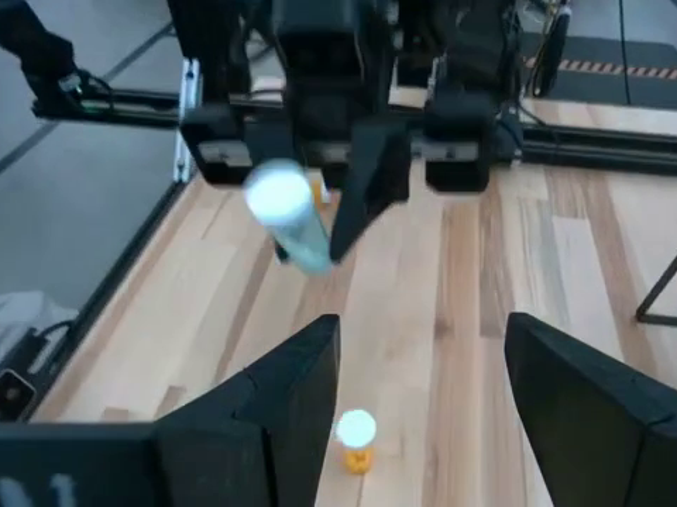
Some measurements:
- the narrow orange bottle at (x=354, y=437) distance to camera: 0.303 m
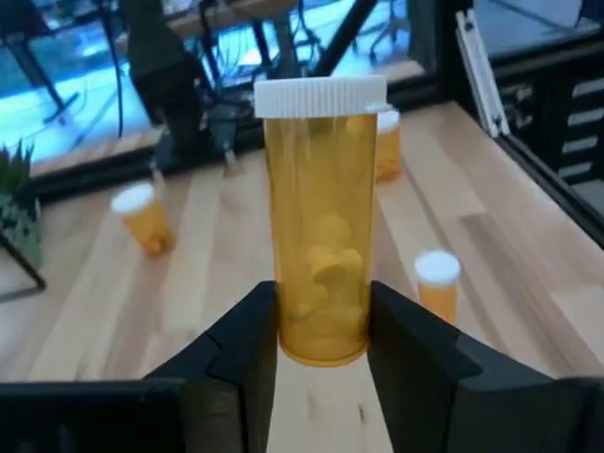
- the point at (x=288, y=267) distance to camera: 0.088 m
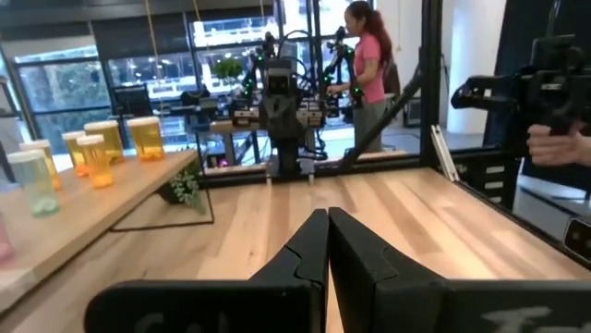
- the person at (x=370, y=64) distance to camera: 2.142 m
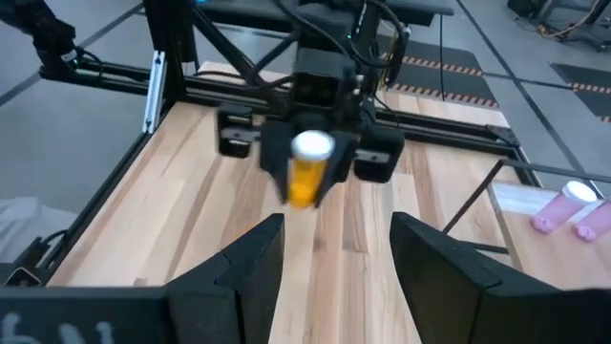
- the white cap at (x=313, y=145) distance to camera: 0.222 m
